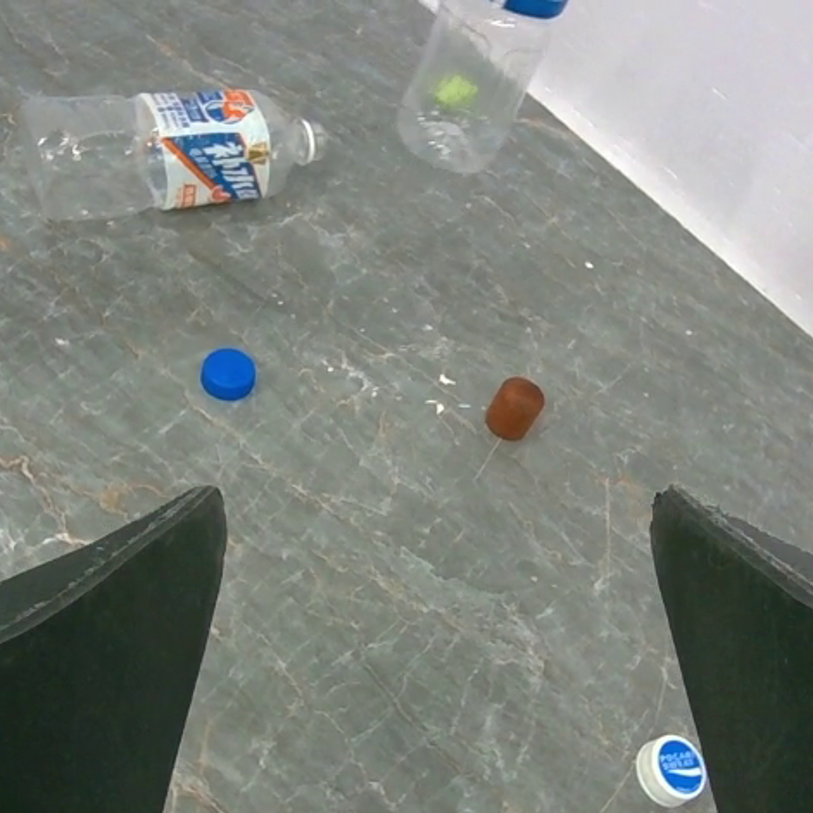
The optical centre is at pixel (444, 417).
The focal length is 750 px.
Using the camera's axis convention (x right, y down, z forward), give the vector in cm that goes from the gripper's fingertips to the bottle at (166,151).

(-17.0, -18.0, 30.7)

